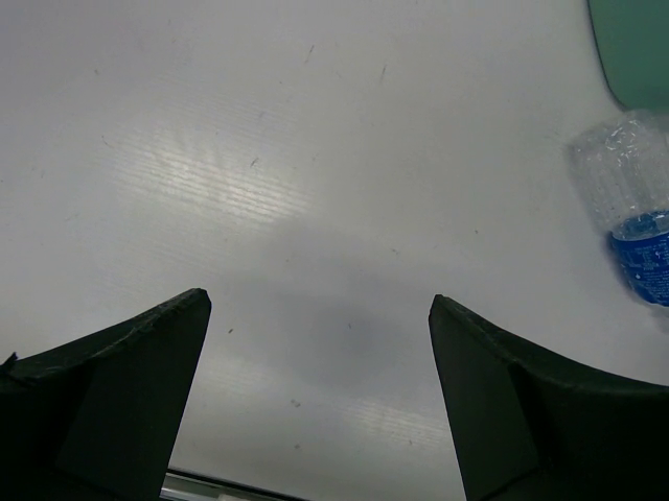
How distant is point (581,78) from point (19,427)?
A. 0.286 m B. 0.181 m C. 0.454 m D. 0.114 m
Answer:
C
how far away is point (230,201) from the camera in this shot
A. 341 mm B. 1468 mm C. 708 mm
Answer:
A
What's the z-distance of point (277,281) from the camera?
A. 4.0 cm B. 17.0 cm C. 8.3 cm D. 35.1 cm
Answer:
D
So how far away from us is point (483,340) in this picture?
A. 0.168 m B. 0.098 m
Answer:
B
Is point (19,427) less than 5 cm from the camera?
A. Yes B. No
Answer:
B
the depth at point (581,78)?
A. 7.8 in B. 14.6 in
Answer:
B
